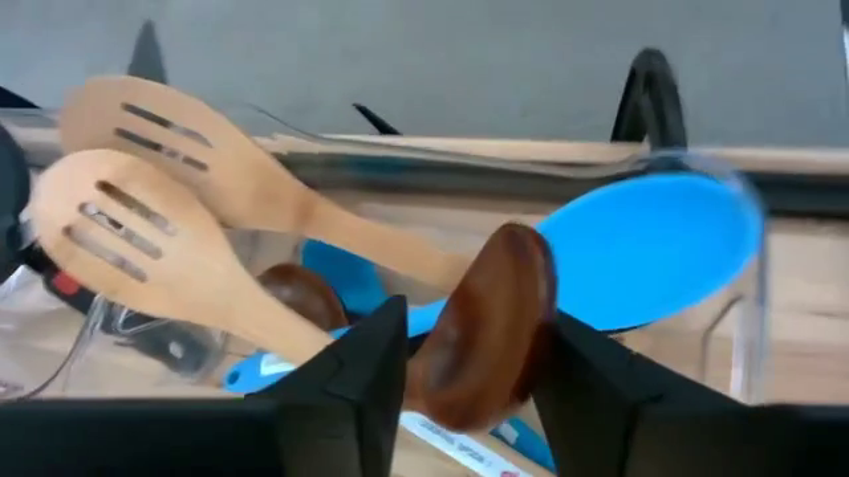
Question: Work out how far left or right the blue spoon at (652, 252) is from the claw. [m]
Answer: 0.071 m to the right.

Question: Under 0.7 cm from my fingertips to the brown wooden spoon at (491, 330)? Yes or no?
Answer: No.

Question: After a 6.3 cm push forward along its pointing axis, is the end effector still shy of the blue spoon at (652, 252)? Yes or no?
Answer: No.

